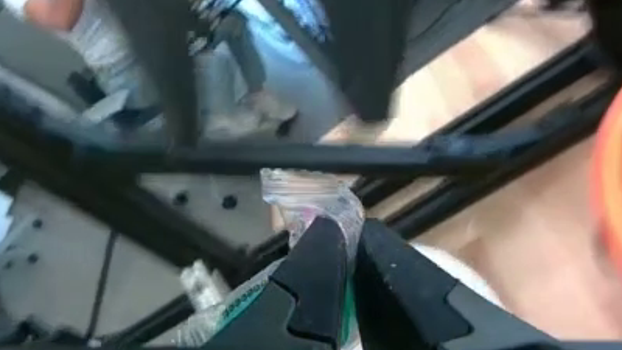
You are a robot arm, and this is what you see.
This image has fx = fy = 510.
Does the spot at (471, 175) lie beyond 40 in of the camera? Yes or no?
no
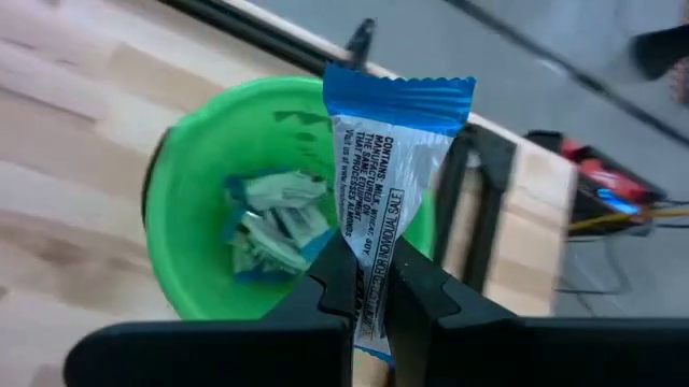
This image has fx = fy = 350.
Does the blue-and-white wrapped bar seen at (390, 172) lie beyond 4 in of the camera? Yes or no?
no
